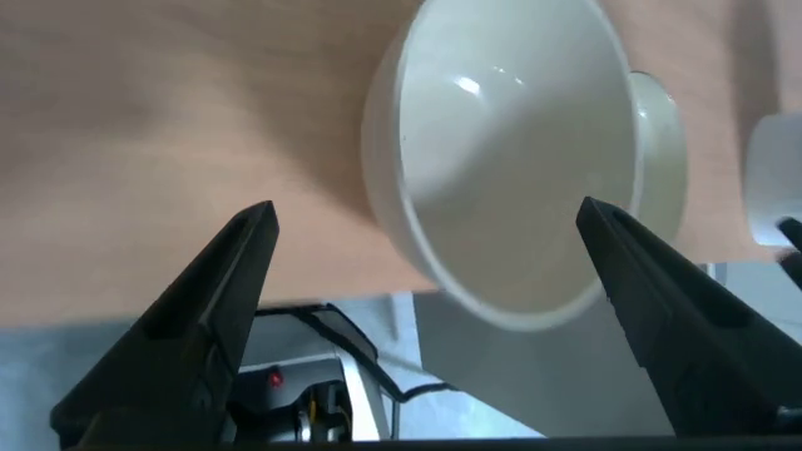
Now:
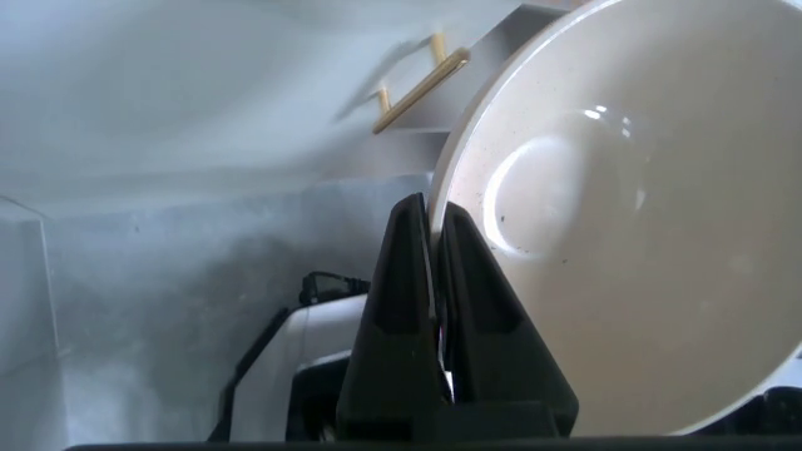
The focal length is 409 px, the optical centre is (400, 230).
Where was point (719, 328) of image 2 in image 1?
out of view
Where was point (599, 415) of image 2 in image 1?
out of view
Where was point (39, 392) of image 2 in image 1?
out of view
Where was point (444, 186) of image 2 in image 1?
moved
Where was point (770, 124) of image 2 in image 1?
out of view
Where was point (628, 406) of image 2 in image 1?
out of view
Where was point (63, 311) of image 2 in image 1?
out of view
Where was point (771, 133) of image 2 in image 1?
out of view
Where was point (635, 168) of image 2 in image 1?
out of view
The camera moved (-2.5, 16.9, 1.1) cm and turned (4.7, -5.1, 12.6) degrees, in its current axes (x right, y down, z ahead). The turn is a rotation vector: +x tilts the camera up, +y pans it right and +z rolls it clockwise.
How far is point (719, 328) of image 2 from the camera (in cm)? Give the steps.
Match in image 1: out of view, so can't triangulate
Depth by eye ~ 15.4 cm
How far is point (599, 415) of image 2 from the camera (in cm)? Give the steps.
Match in image 1: out of view, so can't triangulate
Depth by eye ~ 14.3 cm
